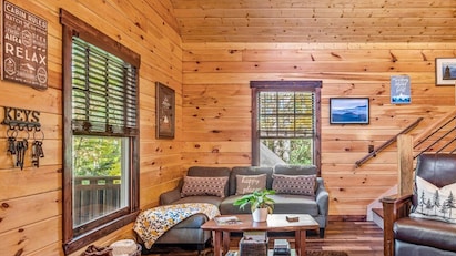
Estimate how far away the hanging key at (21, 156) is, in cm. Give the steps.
Edges: (24, 138), (17, 166)
Physical size ≈ 17.7 cm
Apparent size = √((24 - 17)² + (166 - 138)²) = 29 px
Focal length ≈ 320 px
Distance from the camera = focal length × physical size / apparent size = 320 × 17.7 / 29 = 195.3 cm
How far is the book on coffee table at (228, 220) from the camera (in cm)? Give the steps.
Edges: (214, 220), (239, 219)
Physical size ≈ 24.1 cm
Apparent size = √((239 - 214)² + (220 - 219)²) = 25 px
Distance from the camera = focal length × physical size / apparent size = 320 × 24.1 / 25 = 308.5 cm
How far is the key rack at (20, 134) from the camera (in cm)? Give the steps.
Edges: (11, 107), (22, 169)
Physical size ≈ 39.2 cm
Apparent size = √((22 - 11)² + (169 - 107)²) = 63 px
Distance from the camera = focal length × physical size / apparent size = 320 × 39.2 / 63 = 199.1 cm
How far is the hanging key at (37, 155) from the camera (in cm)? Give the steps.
Edges: (37, 139), (37, 167)
Physical size ≈ 18.4 cm
Apparent size = 167 - 139 = 28 px
Distance from the camera = focal length × physical size / apparent size = 320 × 18.4 / 28 = 210.3 cm
